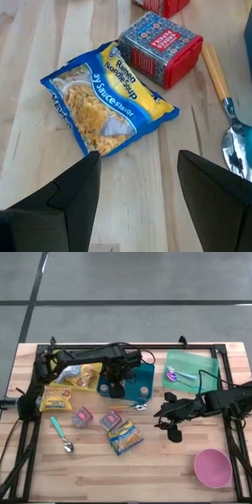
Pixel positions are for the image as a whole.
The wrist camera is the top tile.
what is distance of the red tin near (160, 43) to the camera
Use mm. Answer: 269 millimetres
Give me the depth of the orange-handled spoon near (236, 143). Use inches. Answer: 9.6 inches
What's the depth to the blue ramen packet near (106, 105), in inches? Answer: 9.7 inches
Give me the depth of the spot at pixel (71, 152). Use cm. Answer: 25.9 centimetres
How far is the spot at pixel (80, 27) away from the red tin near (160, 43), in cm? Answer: 15.5 centimetres
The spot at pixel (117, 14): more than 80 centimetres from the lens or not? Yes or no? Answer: No
